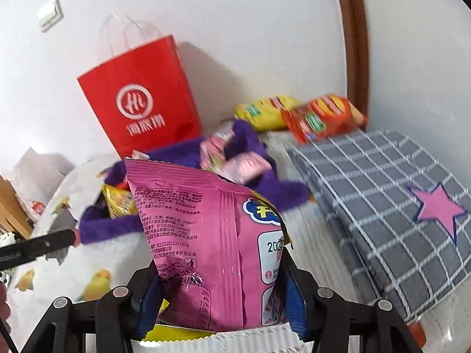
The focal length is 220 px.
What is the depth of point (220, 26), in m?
0.408
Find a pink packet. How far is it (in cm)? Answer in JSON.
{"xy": [245, 167], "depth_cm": 31.8}
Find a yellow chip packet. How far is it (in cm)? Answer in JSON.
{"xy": [262, 113], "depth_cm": 46.0}
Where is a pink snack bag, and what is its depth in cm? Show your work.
Position in the image: (215, 240)
Edges: (152, 252), (281, 222)
Size in the image = sqrt((281 - 152)^2 + (252 - 222)^2) = 132 px
Physical size: about 6.2 cm
Distance from the camera = focal length * physical size / size in the image = 220 * 6.2 / 132 = 10.3 cm
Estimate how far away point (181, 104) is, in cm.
43.7
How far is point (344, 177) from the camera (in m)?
0.277
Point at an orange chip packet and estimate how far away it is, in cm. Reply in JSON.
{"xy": [329, 115], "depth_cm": 39.1}
